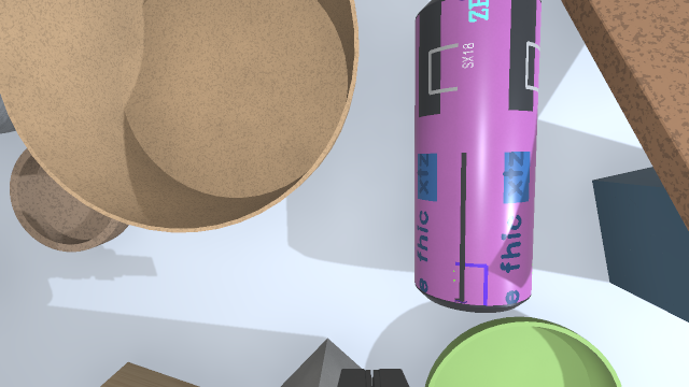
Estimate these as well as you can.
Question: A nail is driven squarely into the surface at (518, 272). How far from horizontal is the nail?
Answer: 60°

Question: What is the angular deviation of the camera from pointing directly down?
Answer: 6°

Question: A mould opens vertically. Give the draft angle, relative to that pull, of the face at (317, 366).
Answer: 0°

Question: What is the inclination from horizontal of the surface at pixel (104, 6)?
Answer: 85°

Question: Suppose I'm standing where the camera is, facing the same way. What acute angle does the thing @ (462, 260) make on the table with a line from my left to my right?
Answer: 89°

